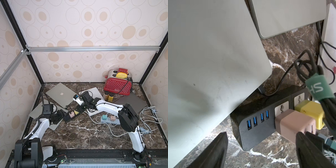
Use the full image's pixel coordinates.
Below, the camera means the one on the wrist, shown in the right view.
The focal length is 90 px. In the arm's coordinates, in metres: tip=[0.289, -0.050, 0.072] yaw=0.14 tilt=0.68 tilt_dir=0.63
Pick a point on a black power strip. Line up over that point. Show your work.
Black power strip: at (255, 131)
Where the gripper would land: (245, 122)
Error right in the picture ≈ 0.014 m
Error up in the picture ≈ -0.017 m
Picture right, in the arm's axes = (cos(yaw), sin(yaw)) = (cos(0.14), sin(0.14)) = (0.990, 0.140)
Picture up, in the arm's axes = (-sin(yaw), cos(yaw)) = (-0.140, 0.990)
Move = error right × picture right + error up × picture up = 0.014 × (0.990, 0.140) + (-0.017) × (-0.140, 0.990) = (0.016, -0.015) m
Goal = tip + move = (0.289, -0.050) + (0.016, -0.015) = (0.305, -0.065) m
Length of the move = √(0.016² + (-0.015)²) = 0.022 m
Already lined up (within 0.02 m)? 0.022 ≥ 0.02, so no
